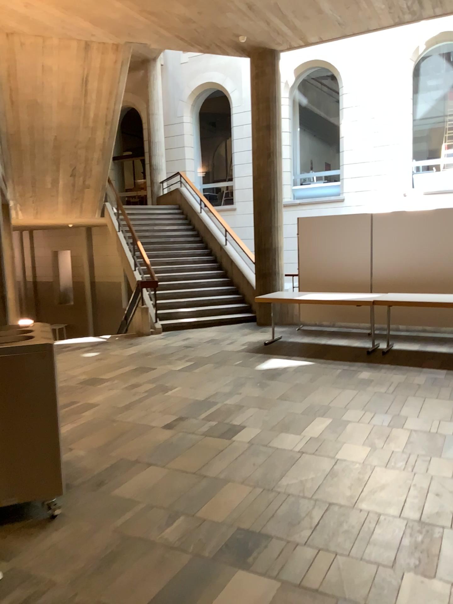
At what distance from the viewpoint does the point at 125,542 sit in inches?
101

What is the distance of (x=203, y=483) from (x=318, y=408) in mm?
1629

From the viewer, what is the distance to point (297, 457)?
3498mm

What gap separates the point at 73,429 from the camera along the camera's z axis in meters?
4.16

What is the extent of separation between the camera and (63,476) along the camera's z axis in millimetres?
3311

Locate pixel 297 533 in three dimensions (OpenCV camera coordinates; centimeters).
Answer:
(37, 124, 260)

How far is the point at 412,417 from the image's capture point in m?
4.14

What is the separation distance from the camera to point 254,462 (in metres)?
3.45

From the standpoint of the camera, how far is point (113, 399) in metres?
4.94

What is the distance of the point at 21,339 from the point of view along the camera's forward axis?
3006 millimetres

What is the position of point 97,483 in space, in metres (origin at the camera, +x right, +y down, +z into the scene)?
(-0.82, 1.21, 3.20)

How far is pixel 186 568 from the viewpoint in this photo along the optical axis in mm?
2344

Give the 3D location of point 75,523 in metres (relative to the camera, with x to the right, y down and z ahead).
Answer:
(-0.82, 1.25, 2.74)

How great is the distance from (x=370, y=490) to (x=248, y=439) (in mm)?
1101

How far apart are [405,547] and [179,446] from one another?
1803 millimetres
